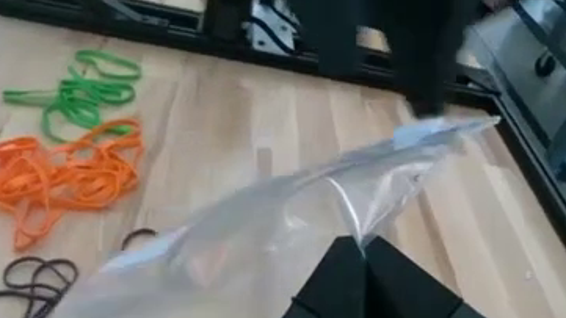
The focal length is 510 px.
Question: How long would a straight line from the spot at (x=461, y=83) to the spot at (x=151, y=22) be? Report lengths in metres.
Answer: Around 0.406 metres, point to point.

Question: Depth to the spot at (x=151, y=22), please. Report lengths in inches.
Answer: The camera is 23.8 inches from the spot at (x=151, y=22).

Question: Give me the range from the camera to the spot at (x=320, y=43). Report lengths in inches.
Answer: The depth is 6.2 inches.

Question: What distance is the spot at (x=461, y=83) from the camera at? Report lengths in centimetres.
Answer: Depth: 68.5 centimetres.

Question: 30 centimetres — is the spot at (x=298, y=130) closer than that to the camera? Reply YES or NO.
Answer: NO

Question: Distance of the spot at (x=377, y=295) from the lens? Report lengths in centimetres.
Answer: 8.4 centimetres, roughly.

